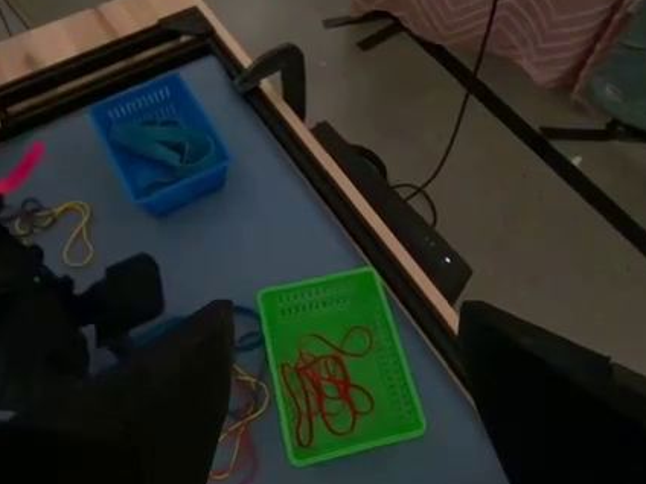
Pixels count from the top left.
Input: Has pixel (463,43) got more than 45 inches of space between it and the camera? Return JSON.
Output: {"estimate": true}
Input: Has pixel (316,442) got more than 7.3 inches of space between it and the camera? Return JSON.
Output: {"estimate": true}
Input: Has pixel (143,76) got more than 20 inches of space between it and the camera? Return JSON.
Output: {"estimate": true}
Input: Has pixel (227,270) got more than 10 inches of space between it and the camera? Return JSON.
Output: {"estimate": true}
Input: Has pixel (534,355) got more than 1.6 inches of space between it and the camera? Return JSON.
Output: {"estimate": true}
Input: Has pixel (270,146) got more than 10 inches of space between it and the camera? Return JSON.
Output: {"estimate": true}
